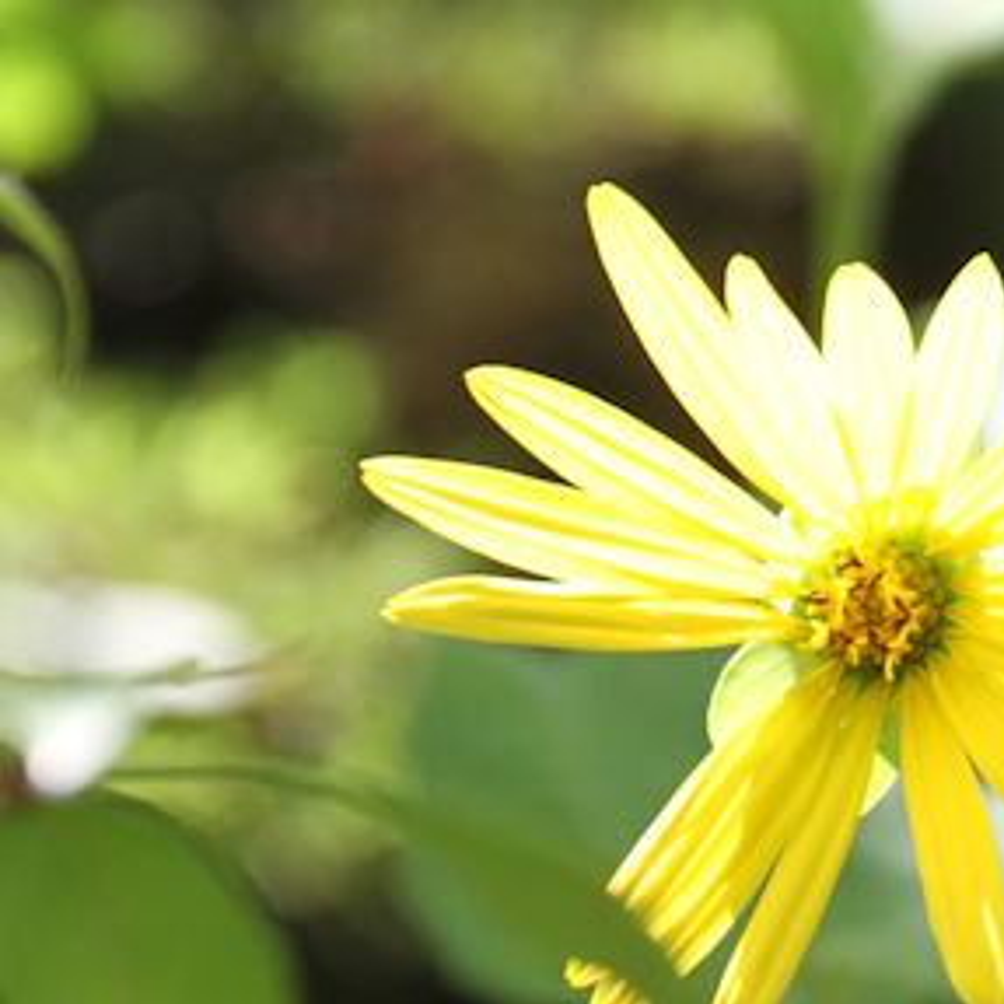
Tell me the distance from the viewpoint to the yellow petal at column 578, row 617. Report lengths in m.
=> 0.238 metres
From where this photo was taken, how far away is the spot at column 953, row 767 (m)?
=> 0.246 metres
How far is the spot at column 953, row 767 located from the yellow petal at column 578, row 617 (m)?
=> 0.031 metres
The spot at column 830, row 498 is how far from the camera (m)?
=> 0.252 metres
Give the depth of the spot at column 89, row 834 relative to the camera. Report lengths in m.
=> 0.242 metres
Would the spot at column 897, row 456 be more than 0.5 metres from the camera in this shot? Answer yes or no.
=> No
